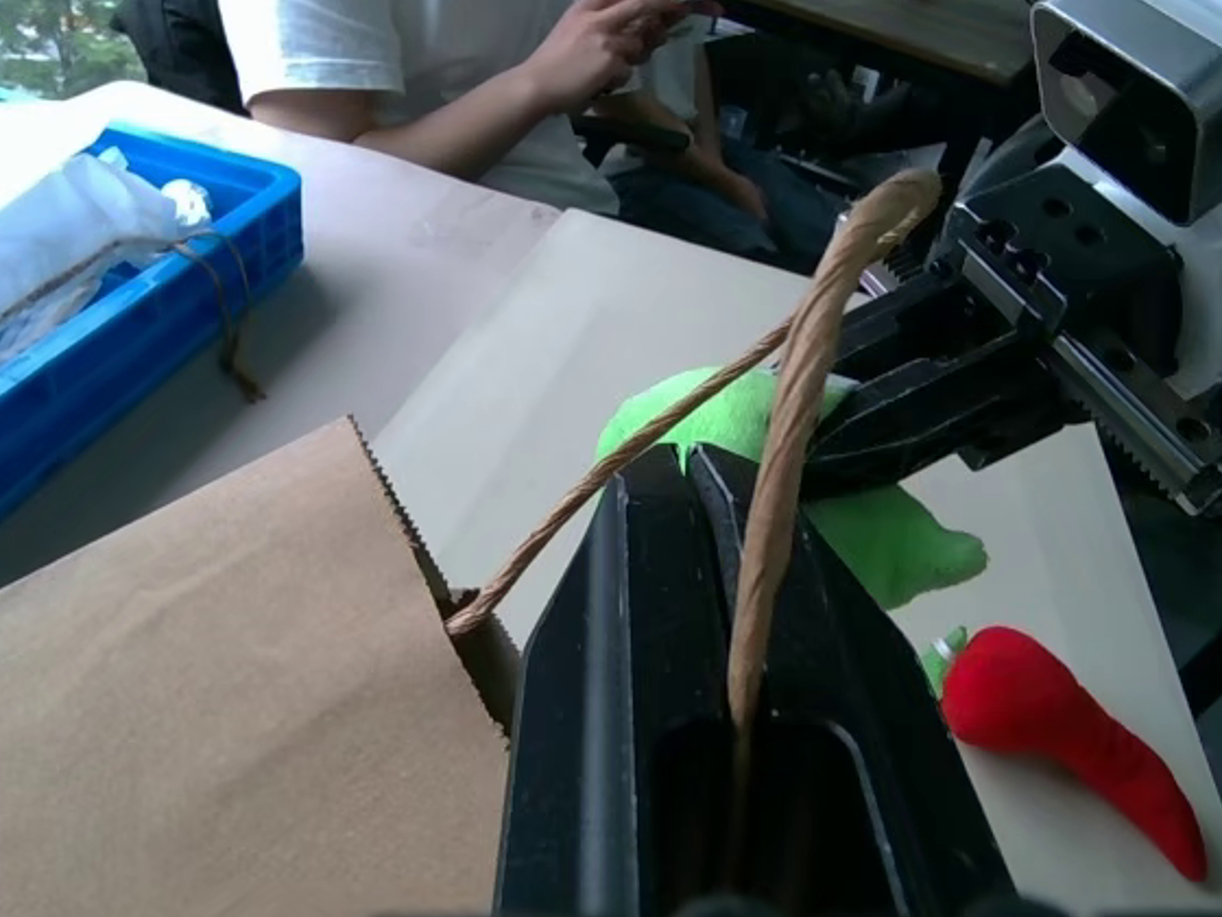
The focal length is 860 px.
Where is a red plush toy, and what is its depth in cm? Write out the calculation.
Position in the image: (1011, 699)
Edge pixels: (955, 664), (1189, 807)
Size in pixels = √((1189 - 955)² + (807 - 664)²) = 274 px
True size ≈ 9.5 cm
Distance = focal length × true size / size in pixels = 860 × 9.5 / 274 = 29.8 cm
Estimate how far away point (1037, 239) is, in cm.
17.5
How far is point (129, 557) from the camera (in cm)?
12.7
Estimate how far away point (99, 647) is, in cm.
12.0
